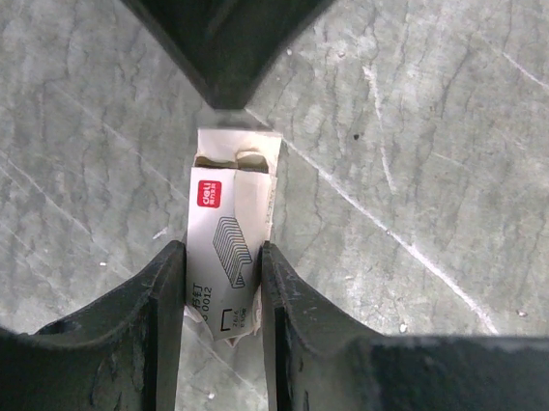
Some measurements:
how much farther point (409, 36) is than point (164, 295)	60 millimeters.
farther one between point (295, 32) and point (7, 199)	Point (7, 199).
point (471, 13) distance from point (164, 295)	144 millimeters.
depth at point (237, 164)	142 millimeters.
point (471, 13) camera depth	154 millimeters.
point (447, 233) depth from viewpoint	157 millimeters.
